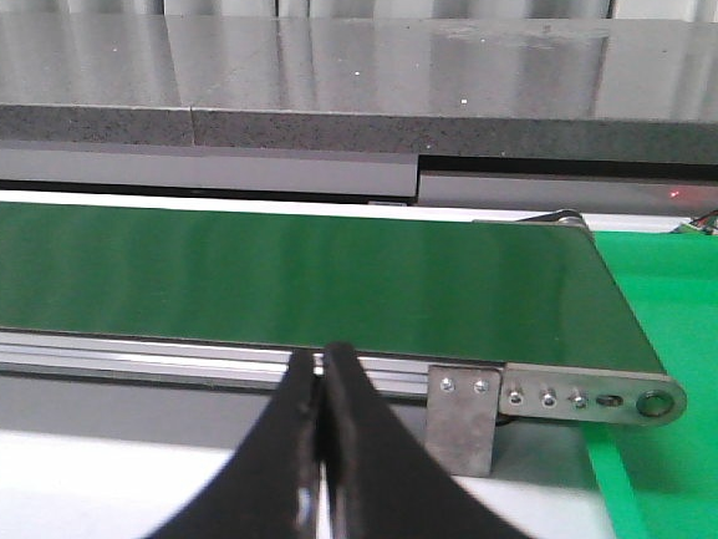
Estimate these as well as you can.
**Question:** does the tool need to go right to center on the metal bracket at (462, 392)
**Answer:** Yes.

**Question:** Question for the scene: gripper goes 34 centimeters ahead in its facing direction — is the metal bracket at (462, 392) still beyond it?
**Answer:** No.

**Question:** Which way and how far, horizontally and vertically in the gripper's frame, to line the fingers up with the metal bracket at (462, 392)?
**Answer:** 6.7 centimeters to the right; 11.0 centimeters down.

